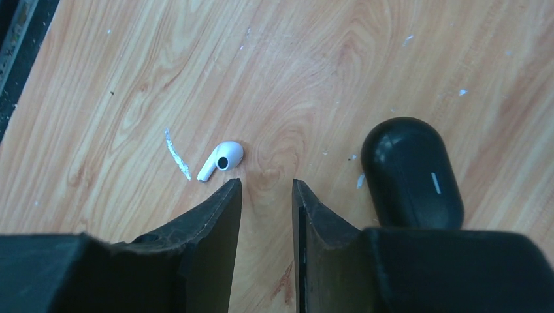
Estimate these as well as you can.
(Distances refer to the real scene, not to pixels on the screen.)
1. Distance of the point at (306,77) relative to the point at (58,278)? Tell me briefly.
Looks like 14.3 centimeters.
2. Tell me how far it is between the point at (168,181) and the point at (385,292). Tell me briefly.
Just about 15.6 centimeters.
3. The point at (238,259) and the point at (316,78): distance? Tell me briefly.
About 11.3 centimeters, straight-line.
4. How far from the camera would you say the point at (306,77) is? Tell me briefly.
Maybe 15.6 centimeters.
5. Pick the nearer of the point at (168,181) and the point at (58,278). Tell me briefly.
Closer: the point at (58,278)
